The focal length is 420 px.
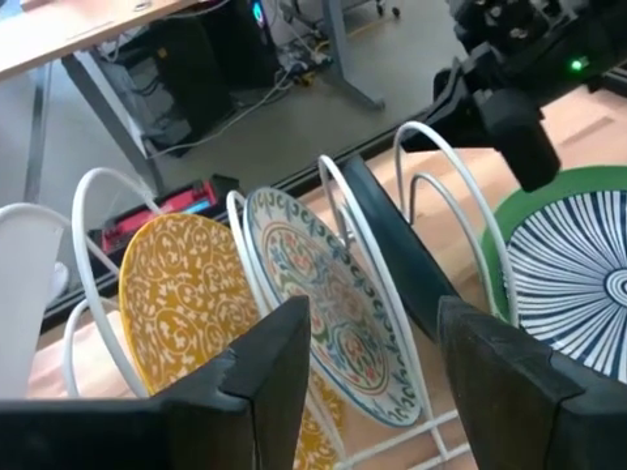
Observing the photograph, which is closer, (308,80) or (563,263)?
(563,263)

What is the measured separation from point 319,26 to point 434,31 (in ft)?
2.485

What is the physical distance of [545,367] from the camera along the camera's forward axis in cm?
6.5

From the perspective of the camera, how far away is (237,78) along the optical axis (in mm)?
2505

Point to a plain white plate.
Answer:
[7, 300]

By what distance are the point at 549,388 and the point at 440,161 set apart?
50.3cm

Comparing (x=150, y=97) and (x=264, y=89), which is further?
(x=264, y=89)

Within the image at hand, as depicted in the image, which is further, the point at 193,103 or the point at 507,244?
the point at 193,103

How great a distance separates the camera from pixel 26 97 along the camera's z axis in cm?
344.0

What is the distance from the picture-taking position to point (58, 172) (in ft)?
8.213

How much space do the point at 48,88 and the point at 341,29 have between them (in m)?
2.569

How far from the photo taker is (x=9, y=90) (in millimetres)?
3618

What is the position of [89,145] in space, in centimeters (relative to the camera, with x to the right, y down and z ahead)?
(-136.1, -54.4, 264.5)

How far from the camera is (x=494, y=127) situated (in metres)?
0.244

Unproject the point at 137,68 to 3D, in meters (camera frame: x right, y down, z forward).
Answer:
(-0.823, -0.782, 2.031)

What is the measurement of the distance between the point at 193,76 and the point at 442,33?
1482 millimetres

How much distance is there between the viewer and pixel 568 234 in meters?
0.388

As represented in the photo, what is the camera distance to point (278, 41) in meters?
2.803
